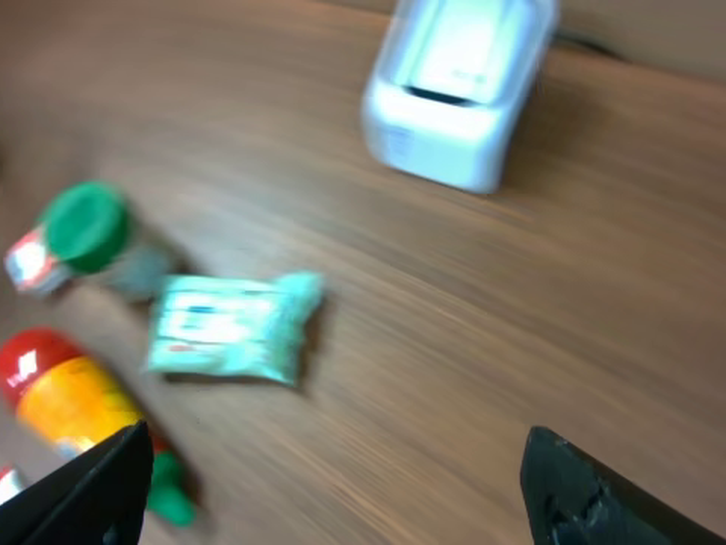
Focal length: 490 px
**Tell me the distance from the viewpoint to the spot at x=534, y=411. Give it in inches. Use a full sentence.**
Seen from the camera, the spot at x=534, y=411 lies at a depth of 11.8 inches.

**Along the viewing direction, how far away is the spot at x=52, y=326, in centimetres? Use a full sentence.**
In this image, the depth of the spot at x=52, y=326 is roughly 40.4 centimetres.

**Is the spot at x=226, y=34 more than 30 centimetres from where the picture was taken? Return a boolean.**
True

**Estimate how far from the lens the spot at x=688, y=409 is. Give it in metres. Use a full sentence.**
The spot at x=688, y=409 has a depth from the camera of 0.283 metres.

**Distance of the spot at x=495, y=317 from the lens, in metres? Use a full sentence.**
In camera coordinates, the spot at x=495, y=317 has a depth of 0.329 metres.

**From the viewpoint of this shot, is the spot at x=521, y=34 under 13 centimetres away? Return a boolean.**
False

